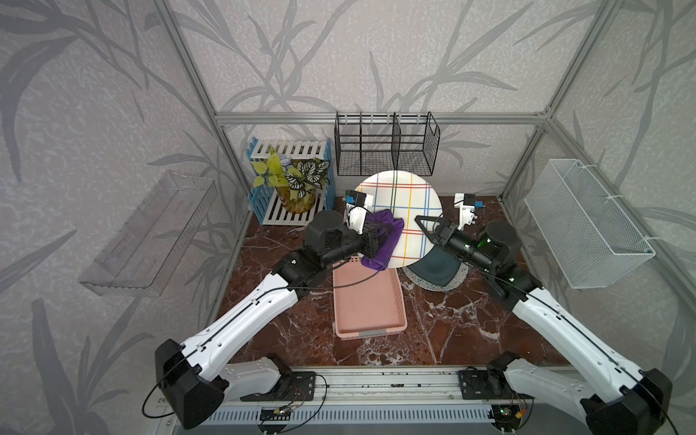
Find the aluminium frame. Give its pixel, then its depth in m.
(384, 117), 0.938 m
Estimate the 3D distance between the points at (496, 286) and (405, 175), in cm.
33.4
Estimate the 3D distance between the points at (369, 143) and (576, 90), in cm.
70.3
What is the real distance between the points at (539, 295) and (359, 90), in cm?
79.1
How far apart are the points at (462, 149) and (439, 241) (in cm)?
65.4
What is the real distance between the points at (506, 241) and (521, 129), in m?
0.723
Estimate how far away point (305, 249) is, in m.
0.536
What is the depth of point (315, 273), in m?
0.507
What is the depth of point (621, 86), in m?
0.712
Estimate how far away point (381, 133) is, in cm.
103.7
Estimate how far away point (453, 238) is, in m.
0.601
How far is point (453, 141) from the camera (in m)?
1.065
